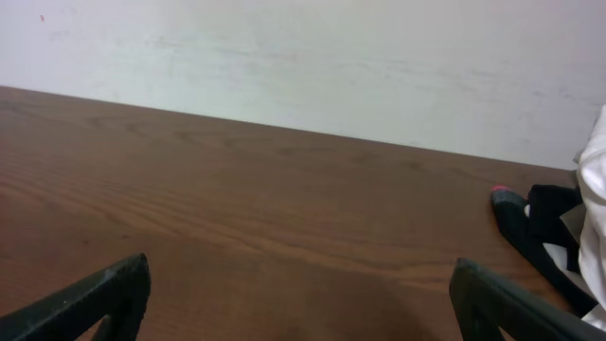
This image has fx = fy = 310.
Operator: Whether the clothes at pixel <589, 203> is to the gripper's right.
Robot: yes
Operator: Tool tip moves 0.1m along its heading. Still short of the clothes at pixel <589, 203> afterwards?
Robot: yes
